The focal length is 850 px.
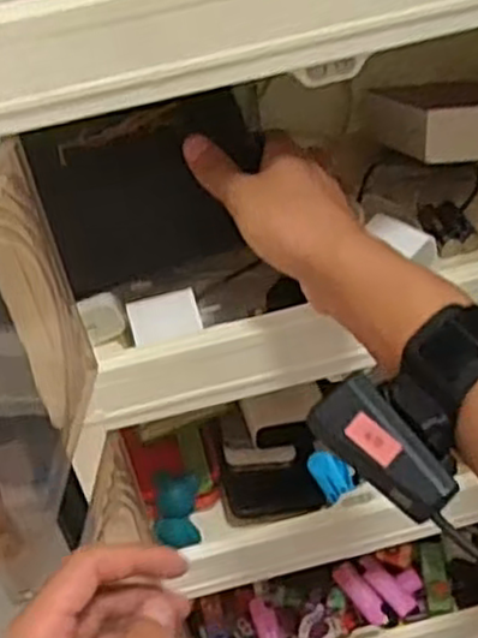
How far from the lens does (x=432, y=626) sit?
2.527 feet

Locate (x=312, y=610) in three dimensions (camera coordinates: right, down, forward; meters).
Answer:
(0.068, 0.269, 0.775)

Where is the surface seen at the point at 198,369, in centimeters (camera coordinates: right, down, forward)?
(-2.4, 3.0, 50.7)

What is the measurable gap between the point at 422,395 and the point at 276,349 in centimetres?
14.5

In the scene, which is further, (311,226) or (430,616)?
(430,616)

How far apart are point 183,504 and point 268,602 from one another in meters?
0.19

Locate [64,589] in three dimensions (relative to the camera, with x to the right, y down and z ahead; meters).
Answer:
(-0.073, 0.113, 0.351)

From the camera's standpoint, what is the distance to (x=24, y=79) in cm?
37.3

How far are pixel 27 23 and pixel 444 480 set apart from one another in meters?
0.26

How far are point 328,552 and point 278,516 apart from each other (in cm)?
5.6

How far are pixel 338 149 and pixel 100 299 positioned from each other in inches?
9.11

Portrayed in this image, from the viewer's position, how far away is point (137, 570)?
0.37 metres

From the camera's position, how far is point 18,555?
36.7 centimetres

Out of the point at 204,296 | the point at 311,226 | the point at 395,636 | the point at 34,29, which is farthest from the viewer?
the point at 395,636

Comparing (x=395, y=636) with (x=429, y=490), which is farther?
(x=395, y=636)

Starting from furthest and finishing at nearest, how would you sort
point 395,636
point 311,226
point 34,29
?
point 395,636, point 311,226, point 34,29

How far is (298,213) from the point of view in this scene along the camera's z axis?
0.43m

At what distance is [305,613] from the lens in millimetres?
775

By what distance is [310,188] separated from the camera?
43.2 cm

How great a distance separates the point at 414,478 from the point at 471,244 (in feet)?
0.80

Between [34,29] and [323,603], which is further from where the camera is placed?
[323,603]

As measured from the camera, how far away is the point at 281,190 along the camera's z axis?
43.9 centimetres

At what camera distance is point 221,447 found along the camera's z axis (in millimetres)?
688
